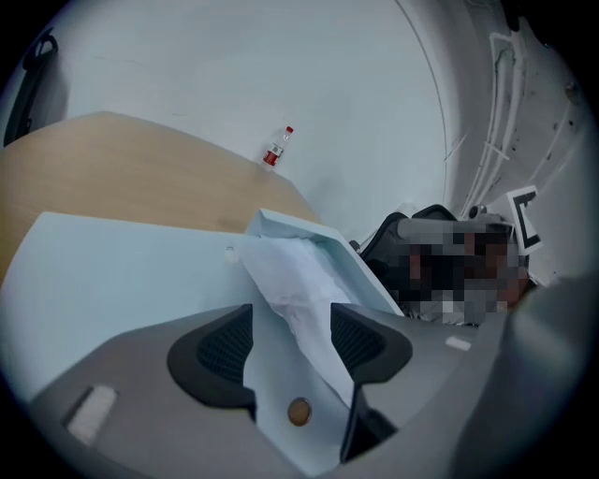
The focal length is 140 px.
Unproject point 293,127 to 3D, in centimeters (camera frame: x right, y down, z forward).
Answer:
(-1.2, -52.0, 56.7)

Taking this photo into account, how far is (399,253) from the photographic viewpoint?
0.64 m

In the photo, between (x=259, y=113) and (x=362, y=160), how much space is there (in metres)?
0.70

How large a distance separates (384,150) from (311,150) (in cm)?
58.4

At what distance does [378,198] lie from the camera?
1.19 metres

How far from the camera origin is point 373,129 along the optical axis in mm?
679

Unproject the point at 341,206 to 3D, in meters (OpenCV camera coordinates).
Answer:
(0.361, -0.252, 1.086)

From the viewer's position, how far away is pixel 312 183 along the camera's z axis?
84.2cm

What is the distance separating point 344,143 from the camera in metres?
0.71

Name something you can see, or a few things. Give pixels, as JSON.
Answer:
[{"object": "envelope", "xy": [298, 281]}, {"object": "brass button", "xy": [299, 412]}]

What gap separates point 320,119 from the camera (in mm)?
569

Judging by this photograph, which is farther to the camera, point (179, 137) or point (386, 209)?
point (386, 209)

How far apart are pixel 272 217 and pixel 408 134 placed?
129.8cm

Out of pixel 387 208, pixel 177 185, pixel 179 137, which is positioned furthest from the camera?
pixel 387 208

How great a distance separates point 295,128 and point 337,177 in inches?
16.60

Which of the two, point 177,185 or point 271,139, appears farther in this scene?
point 271,139

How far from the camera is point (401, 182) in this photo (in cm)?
115.0

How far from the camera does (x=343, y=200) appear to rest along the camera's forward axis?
105.0 centimetres
